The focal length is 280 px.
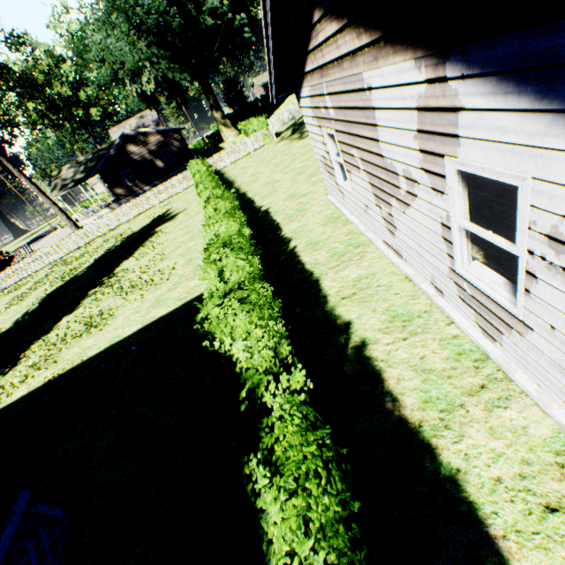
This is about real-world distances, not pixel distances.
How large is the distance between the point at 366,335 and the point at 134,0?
110ft

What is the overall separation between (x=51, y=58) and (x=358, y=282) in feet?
194

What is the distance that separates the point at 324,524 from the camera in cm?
192

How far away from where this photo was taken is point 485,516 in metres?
2.77

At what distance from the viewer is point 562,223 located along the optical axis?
6.76ft

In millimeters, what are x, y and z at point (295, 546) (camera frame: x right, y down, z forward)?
(79, 1627, 1738)

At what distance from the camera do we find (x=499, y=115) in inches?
85.4

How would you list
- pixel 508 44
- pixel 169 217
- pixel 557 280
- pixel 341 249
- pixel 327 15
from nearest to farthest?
pixel 508 44 → pixel 557 280 → pixel 327 15 → pixel 341 249 → pixel 169 217

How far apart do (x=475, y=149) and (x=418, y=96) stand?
0.93m

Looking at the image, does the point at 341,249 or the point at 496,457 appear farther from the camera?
the point at 341,249

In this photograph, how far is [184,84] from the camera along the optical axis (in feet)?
103

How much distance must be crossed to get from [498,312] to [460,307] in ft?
2.93

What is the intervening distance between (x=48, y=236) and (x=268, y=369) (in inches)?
2479

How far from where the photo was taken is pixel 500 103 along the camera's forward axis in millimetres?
2111

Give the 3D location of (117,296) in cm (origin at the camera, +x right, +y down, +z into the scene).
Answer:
(-691, 57, 1186)

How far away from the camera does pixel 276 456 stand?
7.74 ft

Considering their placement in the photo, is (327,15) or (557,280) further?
(327,15)

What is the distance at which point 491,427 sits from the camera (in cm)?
328

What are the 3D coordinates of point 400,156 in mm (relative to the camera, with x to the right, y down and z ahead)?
(1648, -1759, 3949)

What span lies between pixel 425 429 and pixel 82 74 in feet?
158

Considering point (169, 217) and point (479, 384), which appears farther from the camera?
point (169, 217)

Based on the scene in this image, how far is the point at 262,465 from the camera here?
228cm

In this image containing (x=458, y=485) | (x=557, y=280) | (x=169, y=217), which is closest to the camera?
(x=557, y=280)
